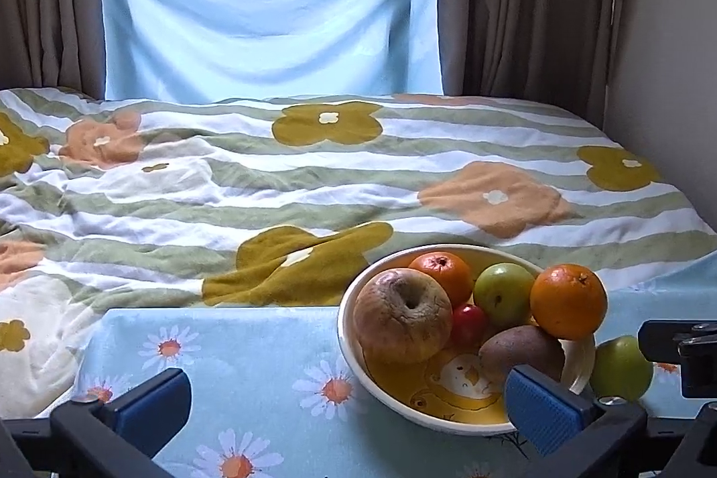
[INFO] width (the wrinkled apple at pixel (402, 316)): 2.7 inches.
[INFO] the wrinkled apple at pixel (402, 316) → the loose green apple at pixel (621, 368) length: 6.7 inches.
